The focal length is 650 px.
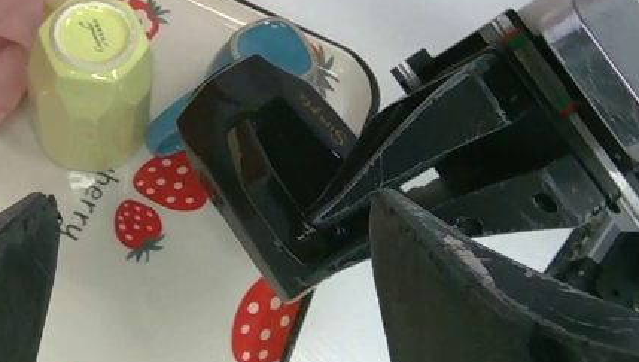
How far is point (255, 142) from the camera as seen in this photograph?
0.288m

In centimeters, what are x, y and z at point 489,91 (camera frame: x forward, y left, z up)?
(20.7, -5.1, 2.8)

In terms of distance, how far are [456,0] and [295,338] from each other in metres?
0.342

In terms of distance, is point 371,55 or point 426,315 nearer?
point 426,315

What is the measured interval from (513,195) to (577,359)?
0.518 feet

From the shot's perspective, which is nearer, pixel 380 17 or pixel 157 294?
pixel 157 294

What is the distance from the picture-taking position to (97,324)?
15.70 inches

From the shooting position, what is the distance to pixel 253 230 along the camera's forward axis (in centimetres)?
27.5

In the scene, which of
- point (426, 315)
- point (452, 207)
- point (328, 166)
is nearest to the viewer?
point (426, 315)

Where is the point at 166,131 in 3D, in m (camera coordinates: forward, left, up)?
(0.400, 0.098, 0.031)

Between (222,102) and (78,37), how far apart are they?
0.108m

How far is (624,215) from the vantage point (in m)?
0.220

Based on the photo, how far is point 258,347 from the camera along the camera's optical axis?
1.391 ft

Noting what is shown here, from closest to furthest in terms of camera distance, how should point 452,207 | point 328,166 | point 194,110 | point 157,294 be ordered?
point 452,207 → point 328,166 → point 194,110 → point 157,294

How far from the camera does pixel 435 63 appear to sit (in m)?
0.266

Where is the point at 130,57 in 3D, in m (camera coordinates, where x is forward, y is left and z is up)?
(0.349, 0.107, 0.070)

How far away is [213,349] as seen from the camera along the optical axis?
0.417m

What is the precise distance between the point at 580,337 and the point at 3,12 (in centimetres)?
45.6

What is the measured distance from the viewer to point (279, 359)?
42.2 centimetres

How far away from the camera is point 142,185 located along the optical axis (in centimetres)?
43.9

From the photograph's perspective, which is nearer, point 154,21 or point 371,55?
point 154,21

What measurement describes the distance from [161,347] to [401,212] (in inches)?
12.45

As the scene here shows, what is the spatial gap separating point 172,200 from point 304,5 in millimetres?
209
